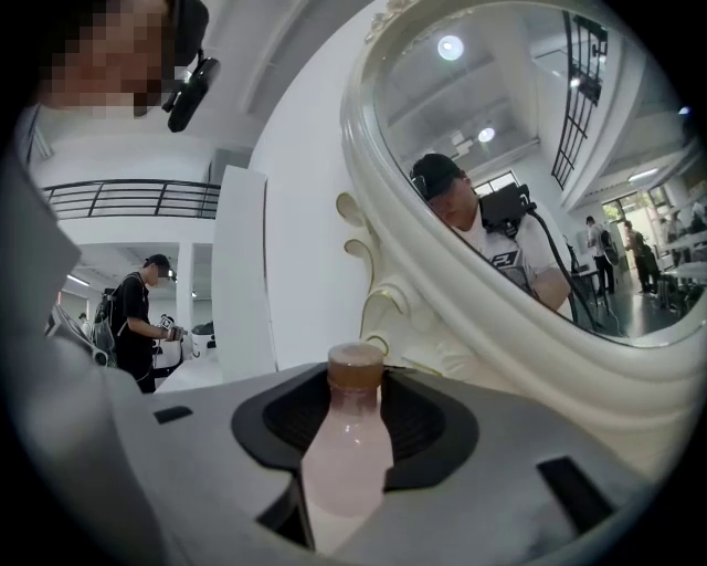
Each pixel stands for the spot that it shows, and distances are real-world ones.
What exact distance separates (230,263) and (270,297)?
9.85 inches

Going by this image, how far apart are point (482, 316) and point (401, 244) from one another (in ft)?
0.268

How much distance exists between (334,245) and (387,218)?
0.170 metres

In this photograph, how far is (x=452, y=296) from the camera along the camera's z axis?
0.347ft

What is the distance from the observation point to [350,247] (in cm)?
19.2

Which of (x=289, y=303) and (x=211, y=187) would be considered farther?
(x=211, y=187)

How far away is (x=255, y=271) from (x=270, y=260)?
0.386 ft

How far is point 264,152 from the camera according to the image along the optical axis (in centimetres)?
111.2

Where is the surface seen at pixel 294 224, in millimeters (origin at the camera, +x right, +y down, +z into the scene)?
(-176, -161, 461)

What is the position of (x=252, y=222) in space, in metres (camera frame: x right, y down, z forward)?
(-0.536, -0.301, 0.774)

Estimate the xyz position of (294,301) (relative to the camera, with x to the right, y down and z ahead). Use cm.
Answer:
(-17.4, 6.2, 46.6)

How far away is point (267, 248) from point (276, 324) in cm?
36.6

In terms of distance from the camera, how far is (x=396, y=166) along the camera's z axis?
153 mm

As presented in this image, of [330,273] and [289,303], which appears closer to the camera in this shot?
[330,273]

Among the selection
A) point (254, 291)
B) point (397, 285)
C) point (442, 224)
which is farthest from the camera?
point (254, 291)

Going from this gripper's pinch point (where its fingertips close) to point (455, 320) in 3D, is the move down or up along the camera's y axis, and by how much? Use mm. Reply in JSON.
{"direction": "up", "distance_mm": 25}

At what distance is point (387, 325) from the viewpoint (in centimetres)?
16.5

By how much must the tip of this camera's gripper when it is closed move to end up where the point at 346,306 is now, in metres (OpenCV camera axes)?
(-0.006, -0.008, 0.171)

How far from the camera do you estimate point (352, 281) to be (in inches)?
10.35

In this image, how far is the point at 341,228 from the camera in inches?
11.04

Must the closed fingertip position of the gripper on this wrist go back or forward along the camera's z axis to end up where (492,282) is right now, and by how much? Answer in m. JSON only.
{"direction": "back", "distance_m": 0.021}

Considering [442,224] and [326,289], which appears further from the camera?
[326,289]

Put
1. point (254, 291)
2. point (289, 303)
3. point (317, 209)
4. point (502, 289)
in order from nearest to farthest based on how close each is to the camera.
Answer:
point (502, 289) → point (317, 209) → point (289, 303) → point (254, 291)

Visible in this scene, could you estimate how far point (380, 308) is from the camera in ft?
0.546

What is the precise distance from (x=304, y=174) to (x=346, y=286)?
36.3 cm

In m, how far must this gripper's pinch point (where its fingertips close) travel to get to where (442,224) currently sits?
0.121

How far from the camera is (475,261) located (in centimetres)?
9.6
